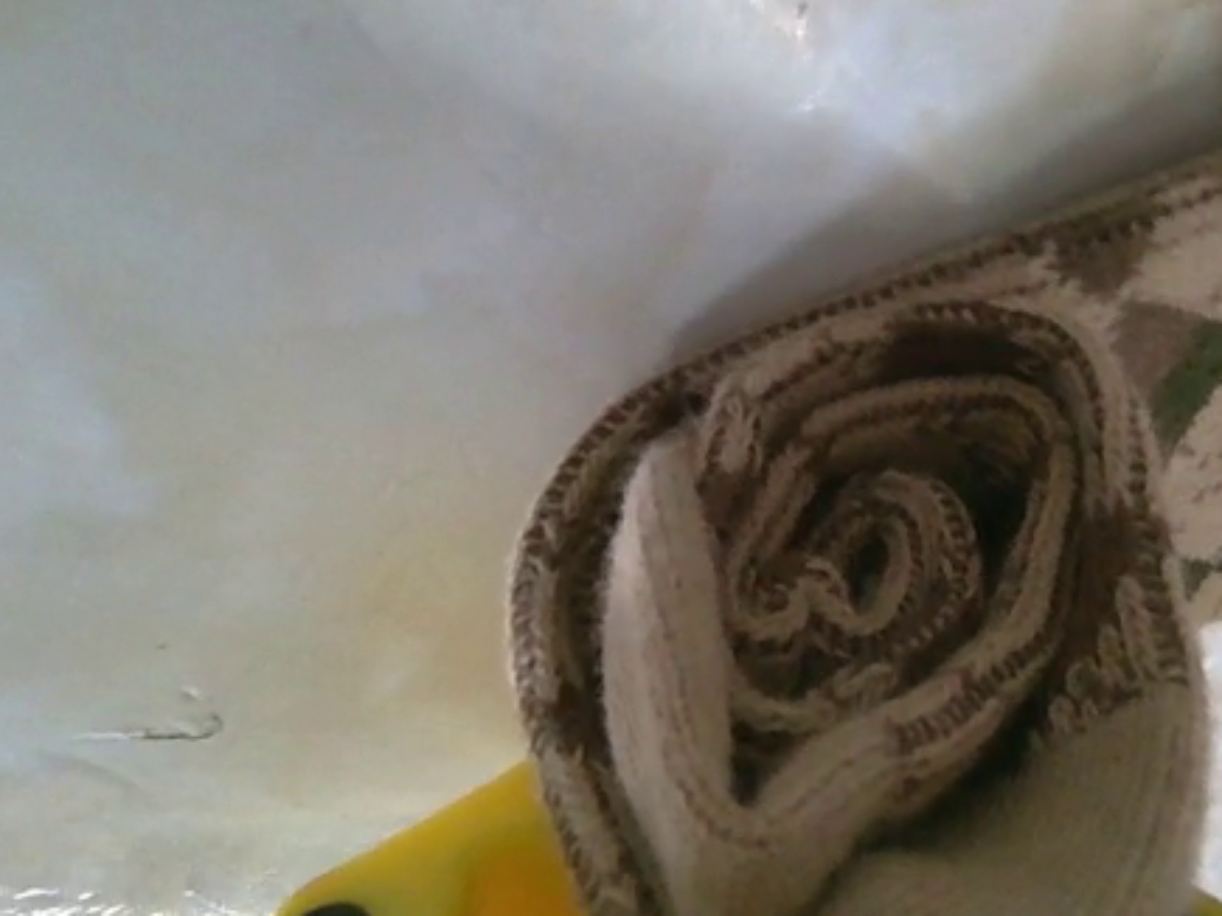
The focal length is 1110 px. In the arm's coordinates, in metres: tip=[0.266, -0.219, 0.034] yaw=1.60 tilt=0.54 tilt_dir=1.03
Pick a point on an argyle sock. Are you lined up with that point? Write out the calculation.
Argyle sock: at (891, 577)
Where the gripper would land: (654, 602)
Gap right in the image ~ 0.012 m
Gap up in the image ~ 0.022 m
Image right, in the arm's axes = (cos(yaw), sin(yaw)) = (cos(1.60), sin(1.60)) = (-0.029, 1.000)
Image up, in the arm's axes = (-sin(yaw), cos(yaw)) = (-1.000, -0.029)
Move = gap right * image right + gap up * image up = 0.012 * (-0.029, 1.000) + 0.022 * (-1.000, -0.029) = (-0.022, 0.011) m
Target = tip + move = (0.266, -0.219) + (-0.022, 0.011) = (0.244, -0.208) m
Length of the move = sqrt((-0.022)**2 + 0.011**2) = 0.025 m
Lined up (within 0.02 m)? 0.025 >= 0.02, so no
